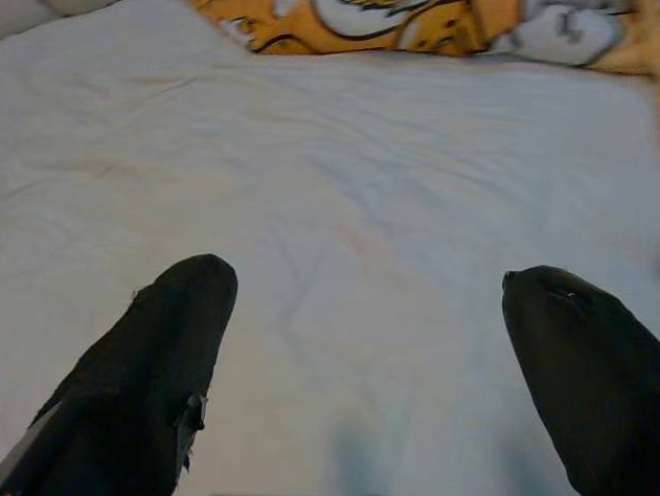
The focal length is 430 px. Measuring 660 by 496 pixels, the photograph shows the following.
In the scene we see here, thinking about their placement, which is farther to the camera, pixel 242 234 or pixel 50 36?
pixel 50 36

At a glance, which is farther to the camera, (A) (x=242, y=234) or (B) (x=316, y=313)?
(A) (x=242, y=234)

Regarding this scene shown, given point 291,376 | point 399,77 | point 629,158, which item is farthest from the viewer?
point 399,77

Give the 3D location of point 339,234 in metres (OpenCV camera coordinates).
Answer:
(0.007, -0.010, 0.339)

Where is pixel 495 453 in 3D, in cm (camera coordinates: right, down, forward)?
(8.6, 10.7, 22.2)

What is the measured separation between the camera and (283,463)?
232mm

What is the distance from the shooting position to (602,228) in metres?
0.30

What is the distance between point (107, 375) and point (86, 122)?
1.980ft

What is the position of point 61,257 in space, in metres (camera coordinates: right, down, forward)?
(-0.236, 0.009, 0.380)

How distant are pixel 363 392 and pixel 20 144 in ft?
1.81

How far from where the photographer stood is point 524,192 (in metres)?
0.34

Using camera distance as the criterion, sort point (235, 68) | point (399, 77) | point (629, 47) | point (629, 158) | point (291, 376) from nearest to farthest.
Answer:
1. point (291, 376)
2. point (629, 158)
3. point (629, 47)
4. point (399, 77)
5. point (235, 68)

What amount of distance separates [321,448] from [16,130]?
0.61m

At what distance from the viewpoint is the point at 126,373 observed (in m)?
0.06

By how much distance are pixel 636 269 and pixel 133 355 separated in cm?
30.7

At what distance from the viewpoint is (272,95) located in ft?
1.71

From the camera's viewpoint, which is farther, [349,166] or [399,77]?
[399,77]

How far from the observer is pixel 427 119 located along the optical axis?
0.43m

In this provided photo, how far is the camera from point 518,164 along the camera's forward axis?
360 millimetres

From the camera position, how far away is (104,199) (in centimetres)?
43.2

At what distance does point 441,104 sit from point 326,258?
227 mm

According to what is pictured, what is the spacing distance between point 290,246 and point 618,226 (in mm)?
236

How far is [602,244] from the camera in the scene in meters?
0.29
